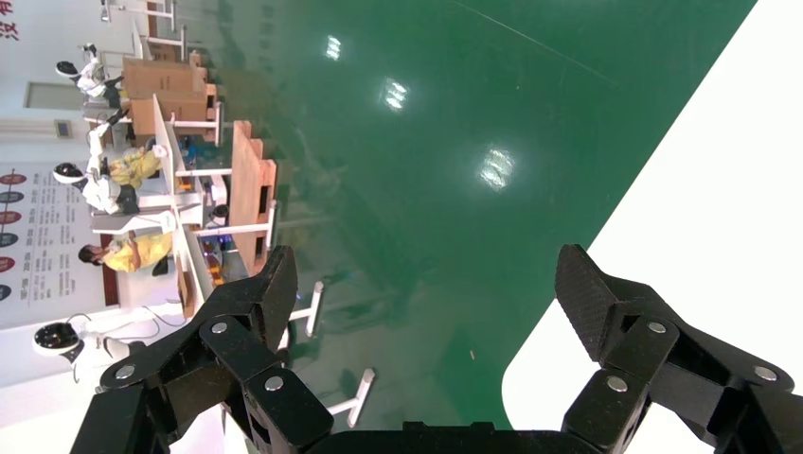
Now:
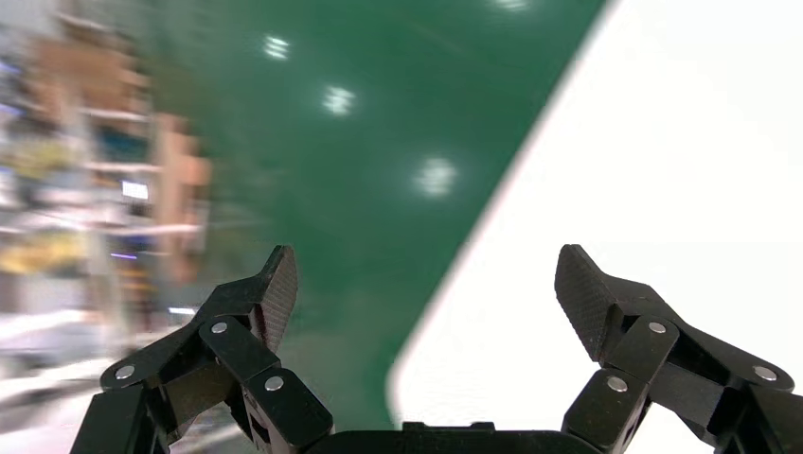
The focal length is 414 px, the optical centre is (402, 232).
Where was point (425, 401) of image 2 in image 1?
[550, 412]
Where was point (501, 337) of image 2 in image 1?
hidden
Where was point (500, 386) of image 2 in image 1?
hidden
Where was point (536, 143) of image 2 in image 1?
[668, 151]
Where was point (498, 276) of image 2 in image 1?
hidden
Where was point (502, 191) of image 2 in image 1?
[629, 202]
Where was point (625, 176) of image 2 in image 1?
[783, 181]
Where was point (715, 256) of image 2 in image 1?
out of view
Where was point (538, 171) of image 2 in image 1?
[671, 180]
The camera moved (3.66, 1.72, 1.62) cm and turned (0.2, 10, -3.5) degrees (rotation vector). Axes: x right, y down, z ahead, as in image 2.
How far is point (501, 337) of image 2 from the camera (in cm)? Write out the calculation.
Same point in image 1: hidden, so can't triangulate
Depth: about 30.7 cm
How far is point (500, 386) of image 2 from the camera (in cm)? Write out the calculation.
Same point in image 1: hidden, so can't triangulate
Depth: about 31.5 cm
